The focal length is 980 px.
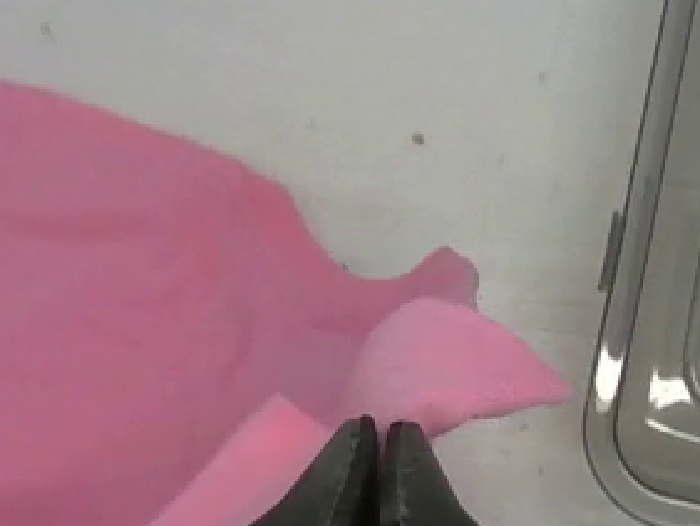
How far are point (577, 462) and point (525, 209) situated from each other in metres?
0.132

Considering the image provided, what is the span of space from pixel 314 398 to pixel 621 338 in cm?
15.9

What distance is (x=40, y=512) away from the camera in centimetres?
48.7

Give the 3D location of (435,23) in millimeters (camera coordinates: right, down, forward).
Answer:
(46, -127, 526)

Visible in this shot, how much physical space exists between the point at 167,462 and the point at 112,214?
13.1 cm

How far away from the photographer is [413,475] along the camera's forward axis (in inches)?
4.68

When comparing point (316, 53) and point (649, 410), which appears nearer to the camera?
point (649, 410)

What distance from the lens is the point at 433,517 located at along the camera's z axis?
103 millimetres

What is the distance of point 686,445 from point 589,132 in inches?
6.65

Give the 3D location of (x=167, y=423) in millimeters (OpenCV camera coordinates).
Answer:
(-91, 81, 492)

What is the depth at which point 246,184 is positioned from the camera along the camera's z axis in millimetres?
514

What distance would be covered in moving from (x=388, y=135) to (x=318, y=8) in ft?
0.261

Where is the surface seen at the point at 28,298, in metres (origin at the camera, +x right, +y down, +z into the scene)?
(-0.164, 0.019, 0.509)

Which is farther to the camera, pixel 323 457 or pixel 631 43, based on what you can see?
pixel 631 43

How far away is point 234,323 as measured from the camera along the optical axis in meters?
0.500

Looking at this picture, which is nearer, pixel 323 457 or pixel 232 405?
pixel 323 457

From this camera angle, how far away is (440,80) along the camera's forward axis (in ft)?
1.703

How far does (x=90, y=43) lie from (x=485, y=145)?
0.216 m

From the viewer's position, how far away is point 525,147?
509 millimetres

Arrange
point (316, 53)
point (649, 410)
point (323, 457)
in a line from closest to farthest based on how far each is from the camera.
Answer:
point (323, 457) → point (649, 410) → point (316, 53)

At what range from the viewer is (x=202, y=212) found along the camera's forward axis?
51.3 centimetres

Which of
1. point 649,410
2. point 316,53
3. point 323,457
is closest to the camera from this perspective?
point 323,457

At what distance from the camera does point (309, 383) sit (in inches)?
19.35
